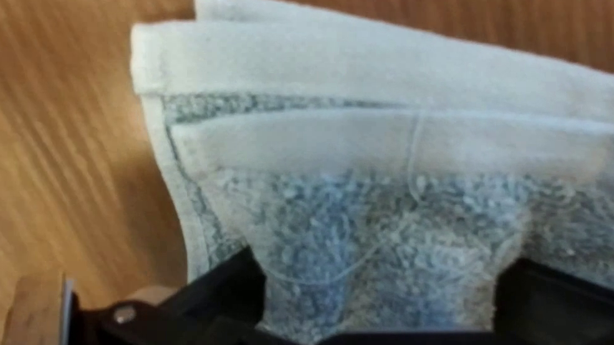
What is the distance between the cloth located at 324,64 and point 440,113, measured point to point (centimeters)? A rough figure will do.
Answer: 3 cm
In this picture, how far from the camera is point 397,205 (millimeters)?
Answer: 123 mm
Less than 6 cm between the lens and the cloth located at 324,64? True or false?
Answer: False
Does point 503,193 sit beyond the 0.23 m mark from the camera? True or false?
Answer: False
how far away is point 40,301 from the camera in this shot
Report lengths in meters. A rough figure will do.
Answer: 0.10 m
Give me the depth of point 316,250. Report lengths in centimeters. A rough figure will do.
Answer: 13 cm
